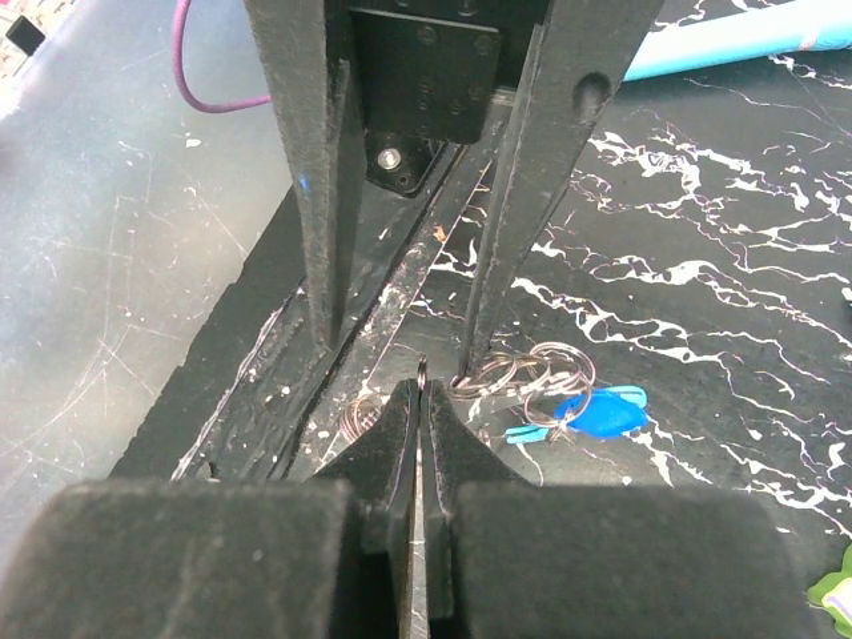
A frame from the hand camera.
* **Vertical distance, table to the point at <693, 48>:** 27 millimetres.
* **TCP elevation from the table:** 238 millimetres.
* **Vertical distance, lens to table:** 384 millimetres.
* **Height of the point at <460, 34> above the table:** 279 millimetres.
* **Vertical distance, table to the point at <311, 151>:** 285 millimetres.
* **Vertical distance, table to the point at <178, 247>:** 0 millimetres.
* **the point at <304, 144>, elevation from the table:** 286 millimetres.
